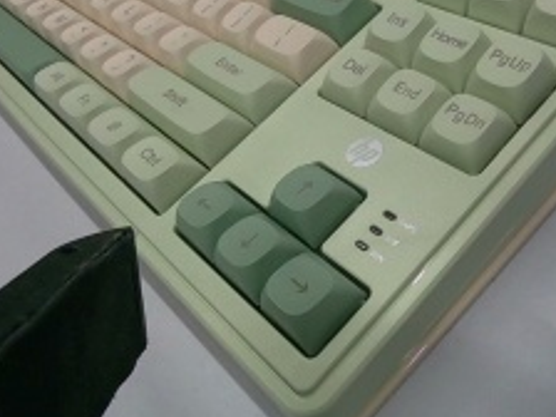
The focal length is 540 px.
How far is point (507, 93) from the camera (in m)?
0.132
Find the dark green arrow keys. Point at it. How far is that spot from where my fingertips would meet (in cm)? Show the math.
Where the fingertips would meet: at (394, 239), depth: about 11.2 cm
Dark green arrow keys: at (276, 246), depth: about 12.4 cm
Forward = object depth - fingertip depth = 12.4 - 11.2 = 1.2 cm
Right of the fingertips: about -2.6 cm
Down from the fingertips: about 0.2 cm
Straight-line distance = sqrt(forward^2 + right^2 + down^2) = sqrt(1.2^2 + (-2.6)^2 + 0.2^2) = 2.9 cm
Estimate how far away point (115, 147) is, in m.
0.161
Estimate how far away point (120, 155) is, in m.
0.160
